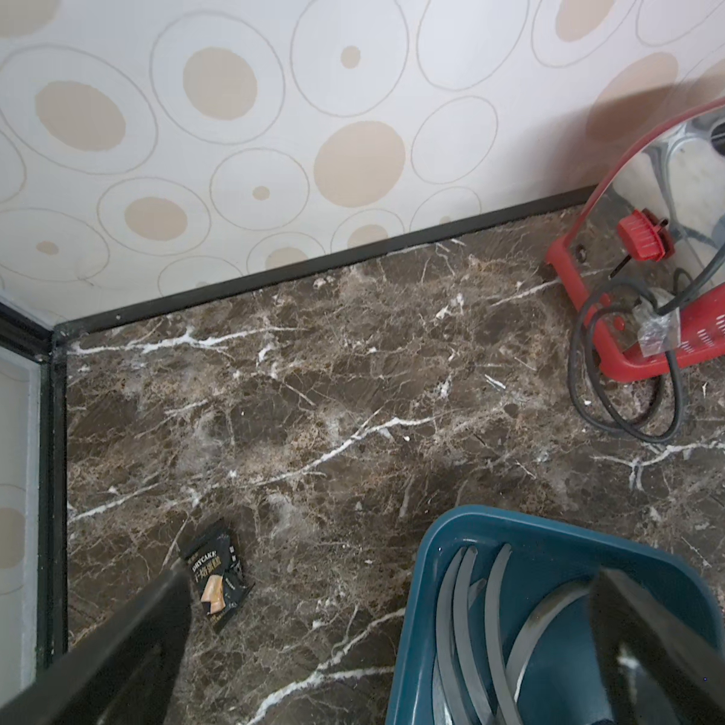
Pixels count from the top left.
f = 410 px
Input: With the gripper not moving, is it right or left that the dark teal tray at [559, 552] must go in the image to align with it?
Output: Left.
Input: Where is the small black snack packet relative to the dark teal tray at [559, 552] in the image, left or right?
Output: Left.
